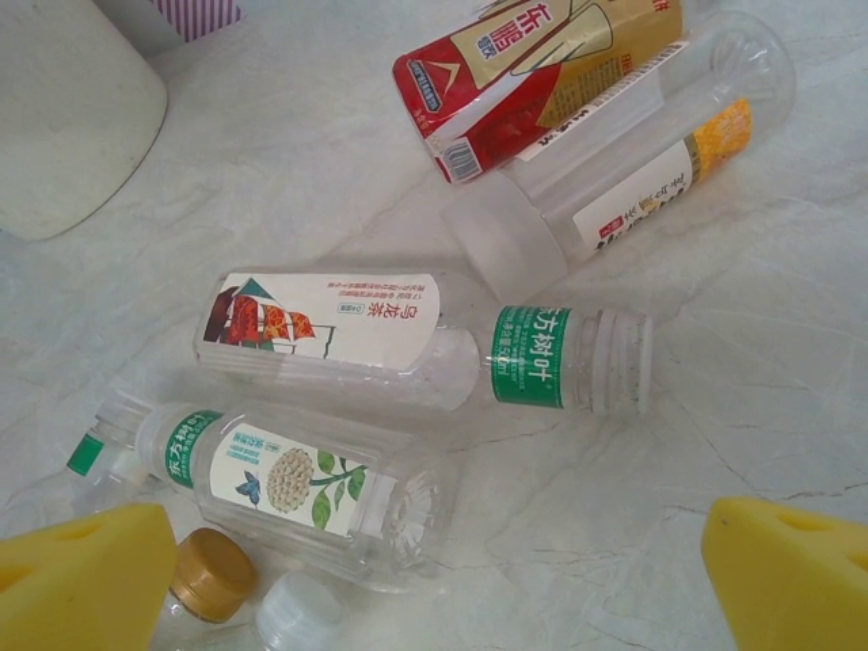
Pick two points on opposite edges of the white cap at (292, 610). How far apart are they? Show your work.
Physical size ≈ 3.4 cm
Edge pixels: (257, 610), (343, 610)
Size in the image = 343 - 257 = 86 px
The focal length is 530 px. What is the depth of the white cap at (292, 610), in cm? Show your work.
Depth = focal length × physical size / size in the image = 530 × 3.4 / 86 = 21.0 cm
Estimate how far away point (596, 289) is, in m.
0.253
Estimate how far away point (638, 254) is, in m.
0.252
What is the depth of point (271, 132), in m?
0.429
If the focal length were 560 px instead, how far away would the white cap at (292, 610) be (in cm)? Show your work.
Depth = focal length × physical size / size in the image = 560 × 3.4 / 86 = 22.1 cm
